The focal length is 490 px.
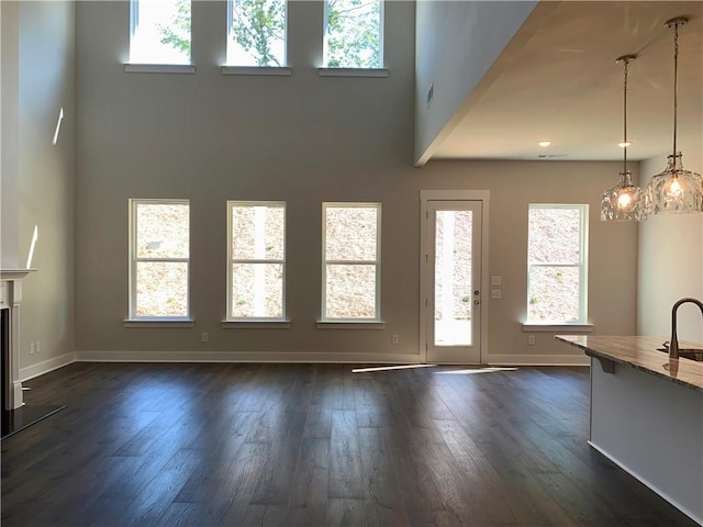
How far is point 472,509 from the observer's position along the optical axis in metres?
2.67

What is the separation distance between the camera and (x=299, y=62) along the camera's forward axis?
6570 millimetres

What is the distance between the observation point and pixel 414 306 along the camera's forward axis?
6578mm

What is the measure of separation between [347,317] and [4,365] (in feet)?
12.5

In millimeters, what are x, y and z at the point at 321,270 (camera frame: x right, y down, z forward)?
(-405, 96, 6586)

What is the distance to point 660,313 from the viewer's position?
6090 mm

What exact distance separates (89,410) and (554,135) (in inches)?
207

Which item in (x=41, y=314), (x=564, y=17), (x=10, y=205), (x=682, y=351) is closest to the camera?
(x=564, y=17)

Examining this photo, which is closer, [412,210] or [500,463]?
[500,463]

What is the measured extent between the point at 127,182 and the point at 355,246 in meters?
3.13

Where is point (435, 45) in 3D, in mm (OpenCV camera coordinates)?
(878, -2278, 5133)

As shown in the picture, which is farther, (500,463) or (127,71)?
(127,71)

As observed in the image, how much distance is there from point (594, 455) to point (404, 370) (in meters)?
2.88

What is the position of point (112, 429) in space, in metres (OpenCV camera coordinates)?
(-1.89, 1.31, 3.88)

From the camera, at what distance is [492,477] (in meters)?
3.08

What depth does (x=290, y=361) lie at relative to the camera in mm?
6531

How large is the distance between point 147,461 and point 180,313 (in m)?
3.54

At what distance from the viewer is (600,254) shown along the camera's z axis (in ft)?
21.7

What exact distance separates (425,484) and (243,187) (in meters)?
4.68

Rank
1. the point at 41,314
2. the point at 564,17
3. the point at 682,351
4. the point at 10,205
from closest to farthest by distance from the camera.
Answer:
the point at 564,17, the point at 682,351, the point at 10,205, the point at 41,314

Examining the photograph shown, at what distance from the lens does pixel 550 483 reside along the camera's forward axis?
2992mm

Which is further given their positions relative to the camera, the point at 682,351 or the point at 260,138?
the point at 260,138

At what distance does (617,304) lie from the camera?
6.59 metres
